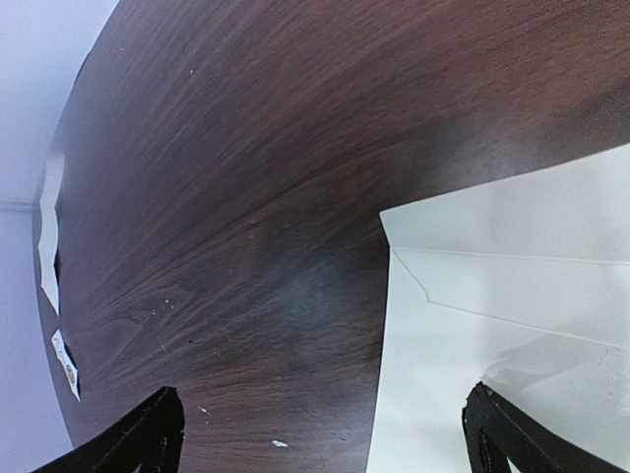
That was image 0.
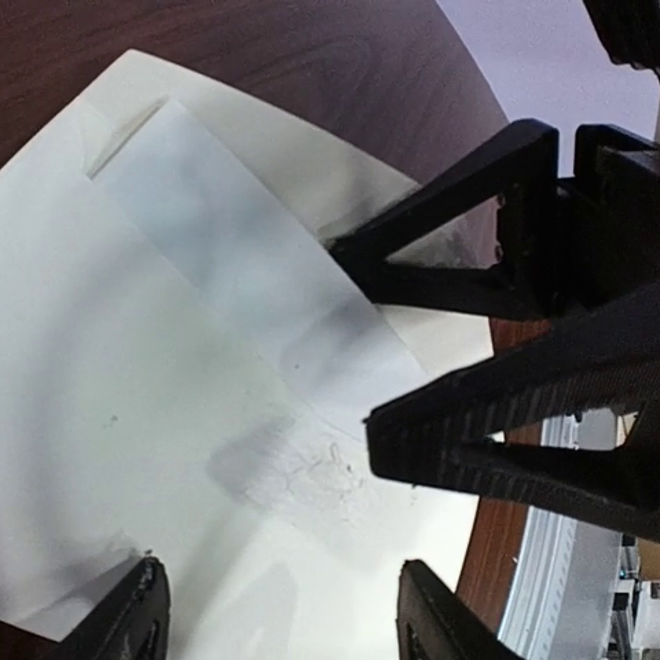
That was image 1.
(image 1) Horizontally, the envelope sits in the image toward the left.
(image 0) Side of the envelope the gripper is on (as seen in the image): left
